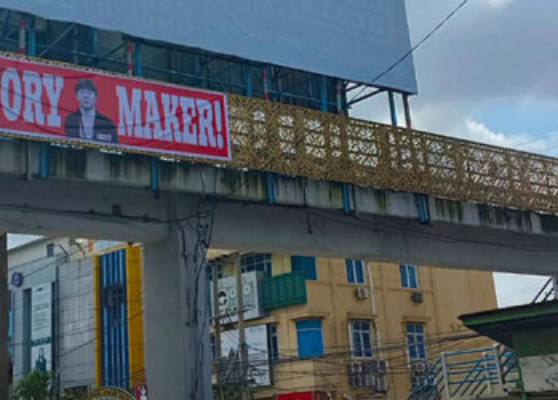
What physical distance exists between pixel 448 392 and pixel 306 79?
946cm

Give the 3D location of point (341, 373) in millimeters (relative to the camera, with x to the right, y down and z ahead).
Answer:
(2842, 7969, 41501)

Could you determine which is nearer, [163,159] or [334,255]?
[163,159]

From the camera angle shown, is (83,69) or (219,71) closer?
(83,69)

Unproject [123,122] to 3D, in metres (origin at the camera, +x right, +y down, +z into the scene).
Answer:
(-2.67, -1.33, 15.26)

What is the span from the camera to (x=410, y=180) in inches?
771

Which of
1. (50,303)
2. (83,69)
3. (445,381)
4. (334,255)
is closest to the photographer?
(83,69)

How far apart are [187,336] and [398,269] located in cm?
3177

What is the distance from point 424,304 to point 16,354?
2503 centimetres

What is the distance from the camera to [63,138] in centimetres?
1439

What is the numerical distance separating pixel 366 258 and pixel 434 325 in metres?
28.0

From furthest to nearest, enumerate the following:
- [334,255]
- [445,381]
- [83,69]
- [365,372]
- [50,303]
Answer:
[50,303] > [365,372] > [445,381] > [334,255] > [83,69]

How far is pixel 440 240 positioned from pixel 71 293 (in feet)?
112

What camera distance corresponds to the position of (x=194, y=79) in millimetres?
23423

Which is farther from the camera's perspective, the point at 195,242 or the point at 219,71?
the point at 219,71

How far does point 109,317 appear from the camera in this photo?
48542 mm

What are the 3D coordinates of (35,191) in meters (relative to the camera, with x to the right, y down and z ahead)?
(-4.13, -0.15, 15.00)

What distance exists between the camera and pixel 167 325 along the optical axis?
51.5ft

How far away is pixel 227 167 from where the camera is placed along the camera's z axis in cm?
1667

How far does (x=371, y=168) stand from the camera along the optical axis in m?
18.9

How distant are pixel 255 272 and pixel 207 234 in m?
27.0

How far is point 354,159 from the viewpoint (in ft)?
61.3

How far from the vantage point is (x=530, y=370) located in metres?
15.9
